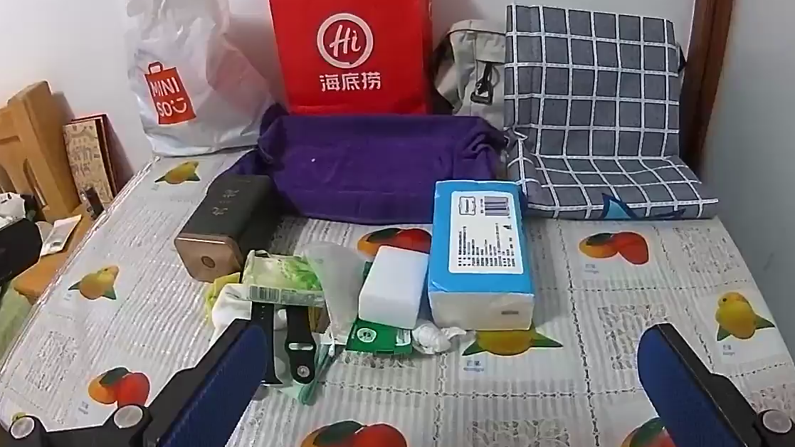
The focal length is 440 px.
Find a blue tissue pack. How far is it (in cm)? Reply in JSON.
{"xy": [481, 287], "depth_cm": 35.7}
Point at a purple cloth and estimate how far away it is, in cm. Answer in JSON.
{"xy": [346, 169], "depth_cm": 60.1}
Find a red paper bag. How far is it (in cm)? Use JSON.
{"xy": [351, 21], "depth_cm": 58.2}
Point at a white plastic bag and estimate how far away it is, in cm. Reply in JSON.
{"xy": [201, 95], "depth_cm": 55.8}
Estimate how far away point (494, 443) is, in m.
0.297
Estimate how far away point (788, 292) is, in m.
0.489
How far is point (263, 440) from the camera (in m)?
0.290
